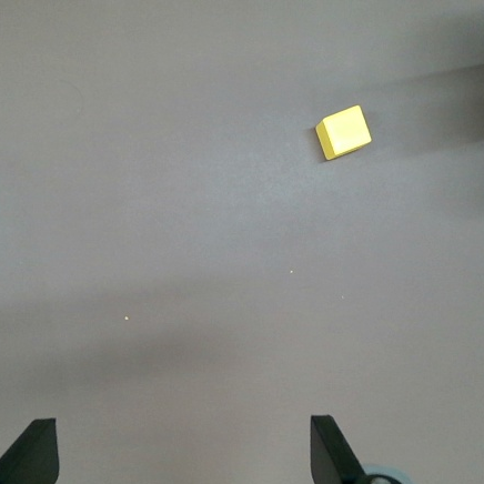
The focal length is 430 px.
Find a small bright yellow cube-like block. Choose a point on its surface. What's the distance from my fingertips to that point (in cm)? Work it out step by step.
Where the fingertips would meet: pixel (184, 424), depth ≈ 16.4 cm
Small bright yellow cube-like block: pixel (344, 133), depth ≈ 54.5 cm
Forward = object depth - fingertip depth = 54.5 - 16.4 = 38.1 cm
Right of the fingertips ≈ 17.9 cm
Down from the fingertips ≈ -23.1 cm
Total distance = √(forward² + right² + down²) = √(38.1² + 17.9² + (-23.1)²) = 48.0 cm
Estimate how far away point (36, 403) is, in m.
0.64
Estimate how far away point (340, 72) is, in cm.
58.1
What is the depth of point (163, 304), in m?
0.62
